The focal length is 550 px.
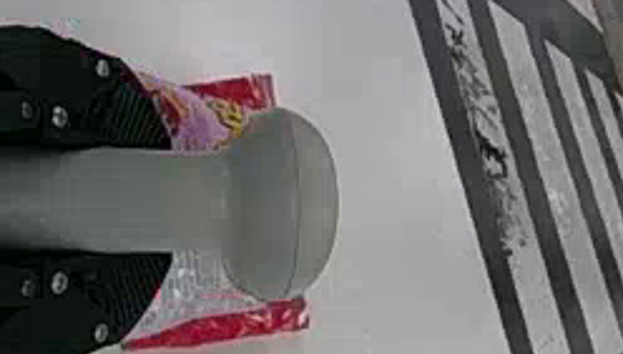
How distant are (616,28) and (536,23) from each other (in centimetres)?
259.8

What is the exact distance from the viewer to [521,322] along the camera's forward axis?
2.275 meters

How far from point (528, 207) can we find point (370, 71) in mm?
2429

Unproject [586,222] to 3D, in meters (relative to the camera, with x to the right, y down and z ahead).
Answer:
(1.738, 0.286, 3.342)

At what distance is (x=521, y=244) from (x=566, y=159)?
1.201m

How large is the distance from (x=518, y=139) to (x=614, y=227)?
54.08 inches

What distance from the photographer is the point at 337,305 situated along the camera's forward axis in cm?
42.6

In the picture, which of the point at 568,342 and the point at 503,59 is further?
the point at 503,59

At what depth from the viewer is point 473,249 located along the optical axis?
60.6cm

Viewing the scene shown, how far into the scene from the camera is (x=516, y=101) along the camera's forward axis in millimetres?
3117

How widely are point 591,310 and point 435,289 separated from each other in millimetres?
2853

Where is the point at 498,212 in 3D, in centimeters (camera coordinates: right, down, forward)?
(86.3, 16.3, 246.9)

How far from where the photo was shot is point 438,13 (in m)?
2.731

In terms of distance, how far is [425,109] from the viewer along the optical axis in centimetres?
64.5

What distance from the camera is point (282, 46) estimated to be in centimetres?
49.3

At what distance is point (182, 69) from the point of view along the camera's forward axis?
0.403 metres

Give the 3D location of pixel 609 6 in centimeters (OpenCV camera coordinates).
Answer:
(333.6, -191.7, 597.9)

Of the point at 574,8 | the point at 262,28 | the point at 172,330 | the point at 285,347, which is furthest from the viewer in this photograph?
the point at 574,8

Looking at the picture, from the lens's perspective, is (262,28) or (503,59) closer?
(262,28)

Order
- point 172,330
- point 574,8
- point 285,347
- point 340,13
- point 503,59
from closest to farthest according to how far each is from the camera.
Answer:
1. point 172,330
2. point 285,347
3. point 340,13
4. point 503,59
5. point 574,8

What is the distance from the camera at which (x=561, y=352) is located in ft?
8.069

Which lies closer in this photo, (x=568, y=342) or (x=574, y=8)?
(x=568, y=342)

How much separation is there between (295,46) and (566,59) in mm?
4464
